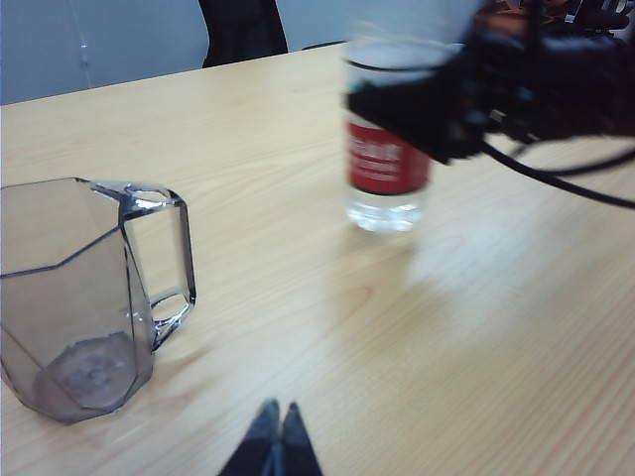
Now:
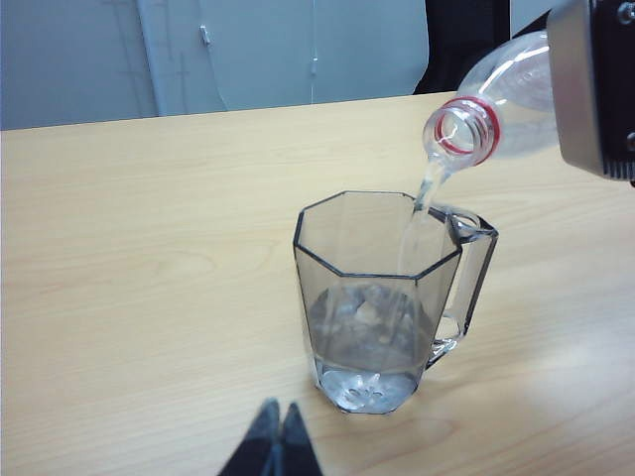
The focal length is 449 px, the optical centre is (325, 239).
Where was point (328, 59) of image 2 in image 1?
[99, 44]
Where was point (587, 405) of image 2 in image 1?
[314, 338]
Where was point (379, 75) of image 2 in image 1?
[163, 58]
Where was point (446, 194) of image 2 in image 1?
[201, 171]
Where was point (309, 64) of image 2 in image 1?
[78, 53]
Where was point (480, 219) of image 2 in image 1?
[169, 191]
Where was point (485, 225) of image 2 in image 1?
[174, 196]
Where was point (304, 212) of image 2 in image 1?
out of view
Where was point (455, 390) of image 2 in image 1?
[193, 362]
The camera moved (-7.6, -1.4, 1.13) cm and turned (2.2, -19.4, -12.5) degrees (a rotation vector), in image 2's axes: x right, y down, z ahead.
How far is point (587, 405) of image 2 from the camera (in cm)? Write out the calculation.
In image 1: (314, 338)
Lens distortion: small
Corrected for the turn = (314, 338) rotated by (-2.2, 19.4, 12.5) degrees = (445, 373)
Disparity in x = 445 − 587 = -142 px
Pixels from centre = 445 − 325 = 120 px
Depth = (focal length × move right − pixels from centre × move ahead) / disparity = (449 × (-7.6) − 120 × 1.13) / (-142) = (-3412.4 − 135.6) / (-142) = -3548 / (-142) = 25.0 cm
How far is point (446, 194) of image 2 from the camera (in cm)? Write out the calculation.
In image 1: (201, 171)
Lens distortion: small
Corrected for the turn = (201, 171) rotated by (-2.2, 19.4, 12.5) degrees = (370, 182)
Disparity in x = 370 − 446 = -76 px
Pixels from centre = 370 − 325 = 45 px
Depth = (focal length × move right − pixels from centre × move ahead) / disparity = (449 × (-7.6) − 45 × 1.13) / (-76) = (-3412.4 − 50.85) / (-76) = -3463.25 / (-76) = 45.6 cm
